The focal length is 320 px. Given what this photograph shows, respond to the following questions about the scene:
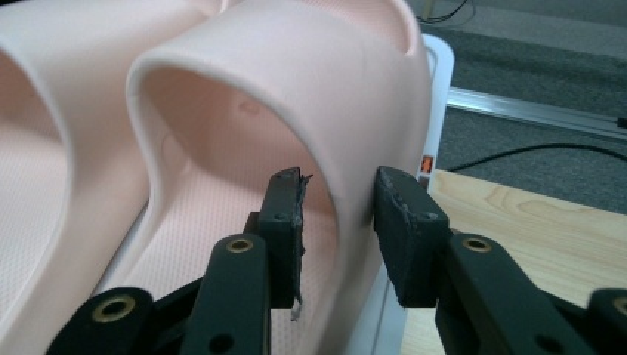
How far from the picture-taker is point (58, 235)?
0.132 m

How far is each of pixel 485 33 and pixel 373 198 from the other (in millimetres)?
1485

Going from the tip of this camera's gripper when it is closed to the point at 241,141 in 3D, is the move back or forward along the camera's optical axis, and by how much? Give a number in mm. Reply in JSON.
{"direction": "forward", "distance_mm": 43}

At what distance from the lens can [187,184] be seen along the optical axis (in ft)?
0.470

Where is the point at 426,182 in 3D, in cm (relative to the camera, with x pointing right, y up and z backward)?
(5.4, -0.3, -15.3)

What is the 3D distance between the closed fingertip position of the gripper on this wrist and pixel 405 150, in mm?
32

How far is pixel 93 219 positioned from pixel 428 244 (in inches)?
5.45

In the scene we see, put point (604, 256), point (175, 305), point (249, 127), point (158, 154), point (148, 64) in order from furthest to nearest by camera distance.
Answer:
point (604, 256) > point (249, 127) > point (158, 154) > point (148, 64) > point (175, 305)

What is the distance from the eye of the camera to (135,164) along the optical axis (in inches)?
5.87

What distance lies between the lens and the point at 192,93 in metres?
0.137

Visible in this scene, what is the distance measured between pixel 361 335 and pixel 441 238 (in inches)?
2.95

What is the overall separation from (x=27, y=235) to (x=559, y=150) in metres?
1.281

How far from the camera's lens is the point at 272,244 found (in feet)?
0.248

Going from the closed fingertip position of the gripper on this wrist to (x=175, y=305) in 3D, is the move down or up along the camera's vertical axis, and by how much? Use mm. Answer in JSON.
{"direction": "down", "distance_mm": 19}

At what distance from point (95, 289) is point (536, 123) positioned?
50.65 inches

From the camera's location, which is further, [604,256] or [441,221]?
[604,256]

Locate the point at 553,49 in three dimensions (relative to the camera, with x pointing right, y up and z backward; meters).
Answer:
(0.914, 0.484, -1.209)

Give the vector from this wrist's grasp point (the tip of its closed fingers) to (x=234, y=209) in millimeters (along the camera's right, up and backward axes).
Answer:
(-42, -7, -25)

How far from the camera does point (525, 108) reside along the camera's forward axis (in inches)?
43.46

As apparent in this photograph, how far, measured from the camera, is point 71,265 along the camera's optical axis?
0.446 feet

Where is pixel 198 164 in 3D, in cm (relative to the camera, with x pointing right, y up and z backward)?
(-5.2, 0.6, -14.6)

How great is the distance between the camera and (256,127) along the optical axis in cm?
16.0

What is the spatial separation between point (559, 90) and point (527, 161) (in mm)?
334

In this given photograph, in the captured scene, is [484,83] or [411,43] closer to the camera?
[411,43]

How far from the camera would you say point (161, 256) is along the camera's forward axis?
0.132 metres

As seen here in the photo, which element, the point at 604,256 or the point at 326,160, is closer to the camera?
the point at 326,160

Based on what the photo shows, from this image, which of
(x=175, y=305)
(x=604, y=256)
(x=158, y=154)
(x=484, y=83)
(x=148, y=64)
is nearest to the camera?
(x=175, y=305)
